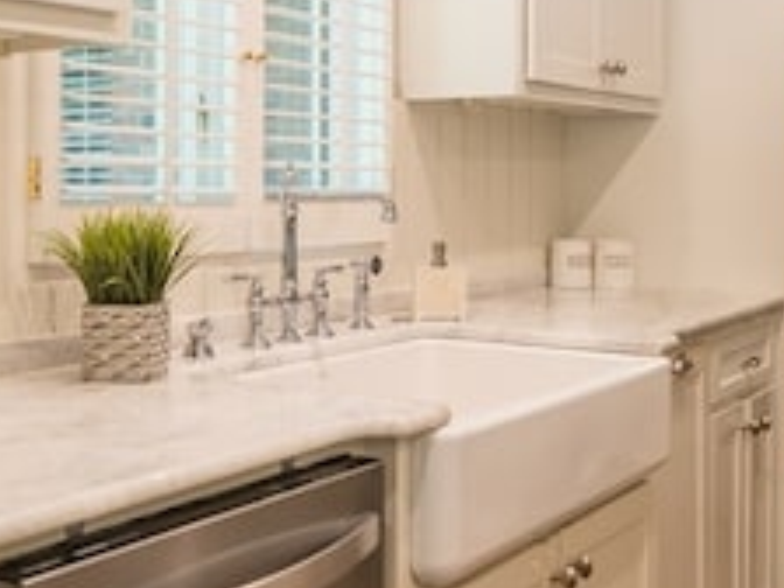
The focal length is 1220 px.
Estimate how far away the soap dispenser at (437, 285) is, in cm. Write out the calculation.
Opposite edges: (442, 239), (442, 322)
Real size ≈ 18.6 cm
Size in pixels = 322 − 239 = 83 px
Depth = focal length × real size ÷ size in pixels = 1220 × 18.6 ÷ 83 = 273.4 cm
